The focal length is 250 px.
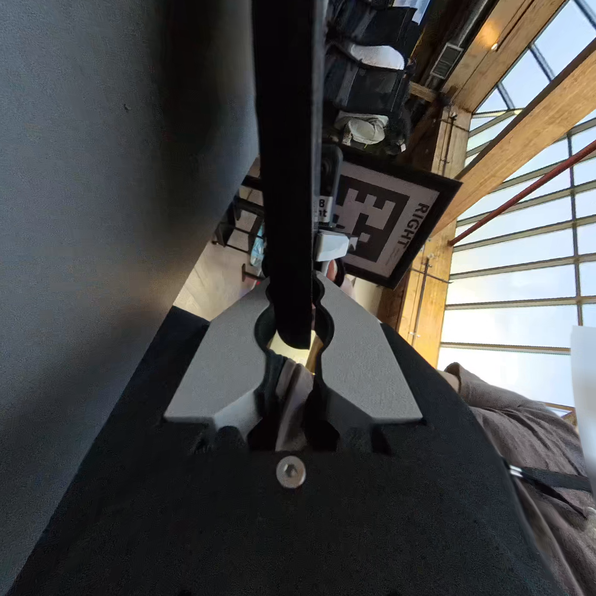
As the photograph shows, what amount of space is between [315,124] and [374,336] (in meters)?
0.070

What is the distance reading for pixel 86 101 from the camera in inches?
2.51

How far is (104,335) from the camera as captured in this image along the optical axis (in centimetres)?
10.6

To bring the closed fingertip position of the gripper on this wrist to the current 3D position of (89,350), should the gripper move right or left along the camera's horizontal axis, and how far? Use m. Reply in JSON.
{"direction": "left", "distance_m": 0.083}

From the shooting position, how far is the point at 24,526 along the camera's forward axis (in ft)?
0.341

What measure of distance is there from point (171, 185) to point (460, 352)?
566.2 centimetres

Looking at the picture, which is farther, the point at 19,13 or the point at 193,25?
the point at 193,25

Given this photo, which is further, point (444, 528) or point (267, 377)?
point (267, 377)

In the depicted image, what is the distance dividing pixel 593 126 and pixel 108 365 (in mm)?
8250

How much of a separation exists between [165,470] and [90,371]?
83mm

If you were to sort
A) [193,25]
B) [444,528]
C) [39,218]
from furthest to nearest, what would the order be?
[193,25]
[39,218]
[444,528]

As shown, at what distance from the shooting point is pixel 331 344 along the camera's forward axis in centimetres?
8.6

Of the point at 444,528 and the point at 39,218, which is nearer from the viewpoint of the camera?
the point at 444,528

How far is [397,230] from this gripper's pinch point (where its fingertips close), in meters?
0.435

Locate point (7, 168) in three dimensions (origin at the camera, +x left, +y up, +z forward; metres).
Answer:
(0.062, 0.028, 0.053)

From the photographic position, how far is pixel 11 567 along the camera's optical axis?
106 mm

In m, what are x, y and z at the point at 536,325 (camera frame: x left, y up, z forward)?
(-3.943, -0.454, 4.128)

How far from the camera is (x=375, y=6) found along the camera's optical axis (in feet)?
7.492

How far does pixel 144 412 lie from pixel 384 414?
0.204 feet

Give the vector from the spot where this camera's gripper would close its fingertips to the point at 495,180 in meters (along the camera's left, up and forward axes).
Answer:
(-3.222, 1.909, 3.930)

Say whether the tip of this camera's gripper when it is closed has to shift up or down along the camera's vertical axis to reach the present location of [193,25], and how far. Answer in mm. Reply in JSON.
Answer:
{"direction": "up", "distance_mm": 84}

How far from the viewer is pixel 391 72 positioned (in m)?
1.901

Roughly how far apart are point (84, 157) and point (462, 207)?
5894 mm

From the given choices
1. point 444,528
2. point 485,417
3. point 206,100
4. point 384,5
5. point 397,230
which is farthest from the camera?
point 384,5

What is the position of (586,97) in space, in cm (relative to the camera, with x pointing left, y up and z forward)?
(-334.7, 232.9, 289.8)

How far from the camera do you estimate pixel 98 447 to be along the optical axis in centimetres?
5.8

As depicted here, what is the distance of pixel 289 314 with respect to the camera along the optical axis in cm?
11.5
